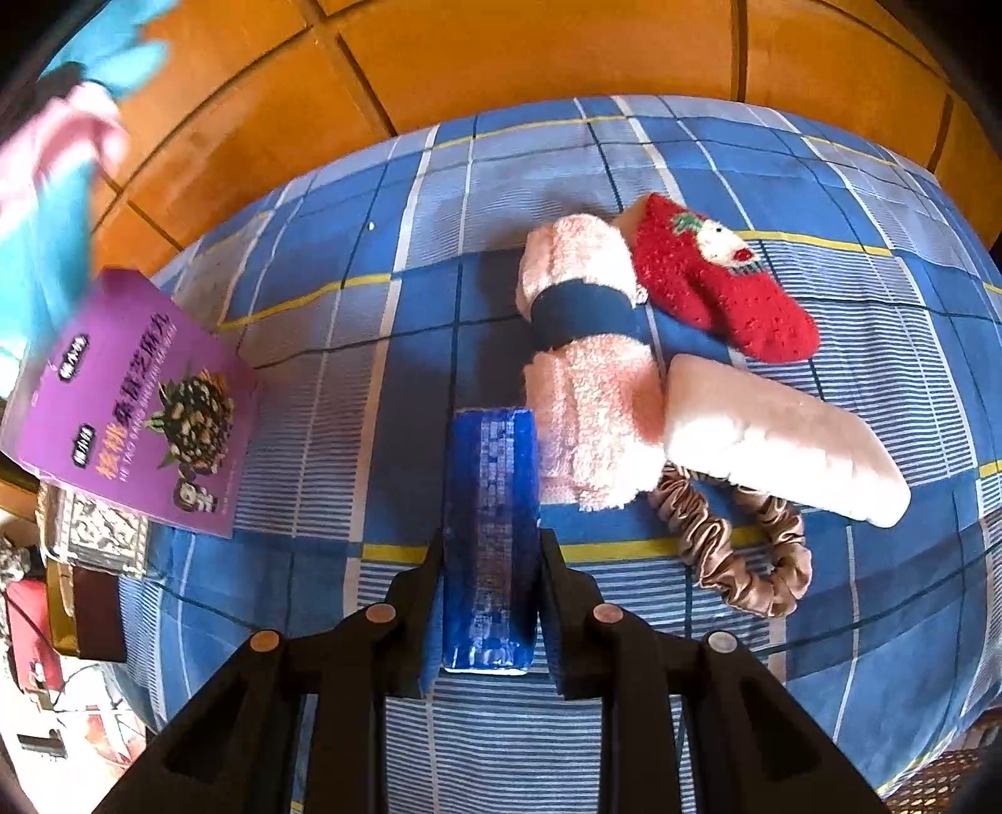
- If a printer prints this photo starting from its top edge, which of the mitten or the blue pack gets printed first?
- the mitten
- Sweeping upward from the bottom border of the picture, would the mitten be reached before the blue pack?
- no
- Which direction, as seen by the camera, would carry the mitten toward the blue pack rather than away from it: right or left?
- left
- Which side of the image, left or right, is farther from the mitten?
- left
